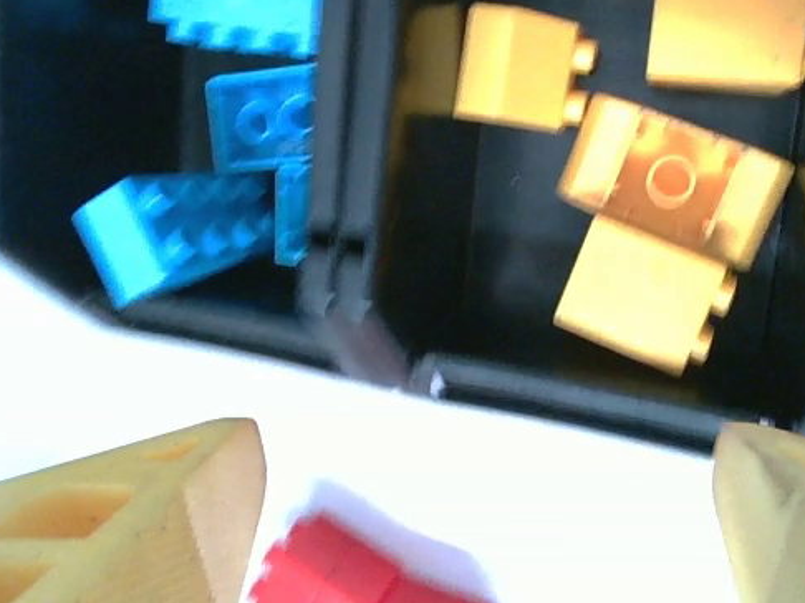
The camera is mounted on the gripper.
Looking at the blurred red brick at pixel x=360, y=582, you'd find the gripper off to the right in this shot.
best vertical move in the frame to get closer to the blurred red brick at pixel x=360, y=582: down
